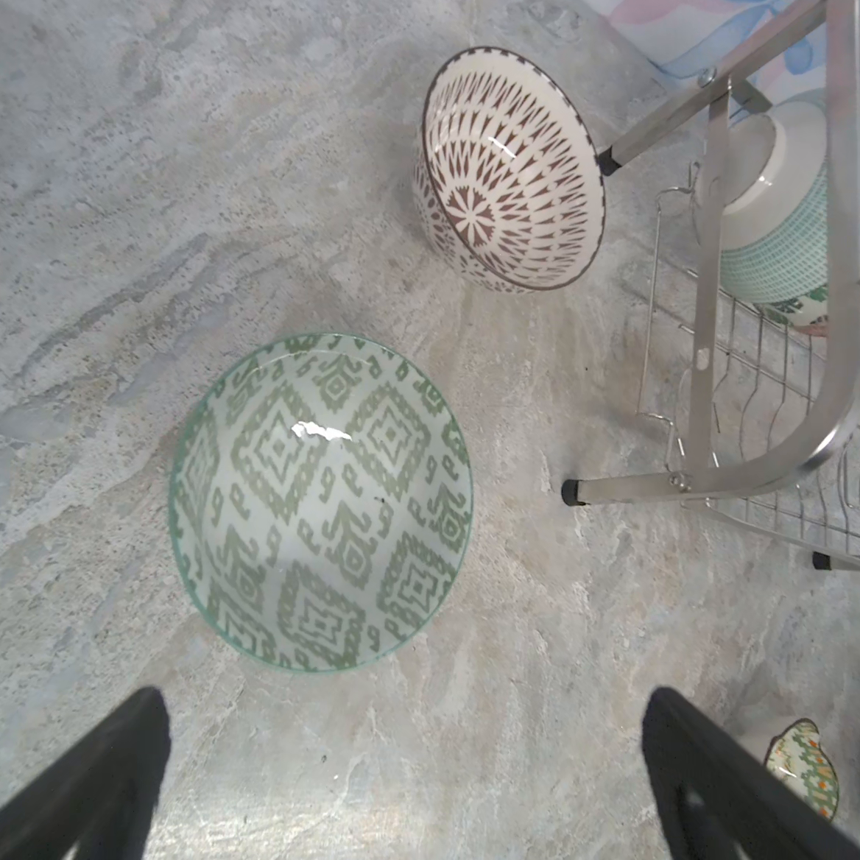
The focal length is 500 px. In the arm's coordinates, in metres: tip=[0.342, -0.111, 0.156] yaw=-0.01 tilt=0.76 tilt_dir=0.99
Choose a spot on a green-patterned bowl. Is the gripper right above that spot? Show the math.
Green-patterned bowl: at (322, 471)
Where the gripper would land: (273, 609)
Error right in the image ≈ 0.026 m
Error up in the image ≈ 0.053 m
Image right, in the arm's axes = (cos(yaw), sin(yaw)) = (cos(-0.01), sin(-0.01)) = (1.000, -0.010)
Image up, in the arm's axes = (-sin(yaw), cos(yaw)) = (0.010, 1.000)
Move = error right * image right + error up * image up = 0.026 * (1.000, -0.010) + 0.053 * (0.010, 1.000) = (0.027, 0.053) m
Target = tip + move = (0.342, -0.111) + (0.027, 0.053) = (0.369, -0.058) m
Distance to move = sqrt(0.027^2 + 0.053^2) = 0.059 m
Lined up (within 0.02 m)? 0.059 >= 0.02, so no
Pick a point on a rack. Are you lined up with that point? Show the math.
Rack: at (778, 481)
Where the gripper would land: (273, 609)
Error right in the image ≈ 0.187 m
Error up in the image ≈ 0.047 m
Image right, in the arm's axes = (cos(yaw), sin(yaw)) = (cos(-0.01), sin(-0.01)) = (1.000, -0.010)
Image up, in the arm's axes = (-sin(yaw), cos(yaw)) = (0.010, 1.000)
Move = error right * image right + error up * image up = 0.187 * (1.000, -0.010) + 0.047 * (0.010, 1.000) = (0.187, 0.045) m
Target = tip + move = (0.342, -0.111) + (0.187, 0.045) = (0.529, -0.066) m
Distance to move = sqrt(0.187^2 + 0.045^2) = 0.192 m
Lined up (within 0.02 m)? 0.192 >= 0.02, so no
